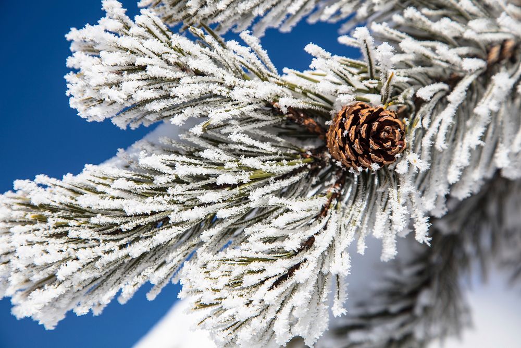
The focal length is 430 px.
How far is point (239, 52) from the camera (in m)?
0.21
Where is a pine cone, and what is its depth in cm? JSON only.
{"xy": [365, 135], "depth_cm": 20.8}
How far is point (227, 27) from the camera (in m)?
0.26
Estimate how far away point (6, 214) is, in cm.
21.2
